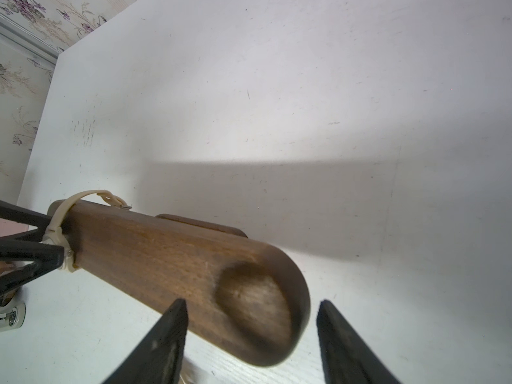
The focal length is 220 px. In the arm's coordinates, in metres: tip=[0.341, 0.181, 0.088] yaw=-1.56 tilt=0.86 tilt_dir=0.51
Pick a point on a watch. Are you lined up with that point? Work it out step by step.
Watch: pixel (57, 217)
Where the gripper would land if it went straight down: (249, 312)
Offset right in the image ≈ -0.170 m
Offset up in the image ≈ 0.048 m
Image right, in the arm's axes = (cos(yaw), sin(yaw)) = (cos(-1.56), sin(-1.56)) = (0.011, -1.000)
Image up, in the arm's axes = (-sin(yaw), cos(yaw)) = (1.000, 0.011)
Move = offset right * image right + offset up * image up = -0.170 * (0.011, -1.000) + 0.048 * (1.000, 0.011) = (0.046, 0.171) m
Goal = tip + move = (0.341, 0.181) + (0.046, 0.171) = (0.387, 0.352) m
Length of the move = sqrt(0.046^2 + 0.171^2) = 0.177 m
Lined up (within 0.02 m)? 0.177 >= 0.02, so no
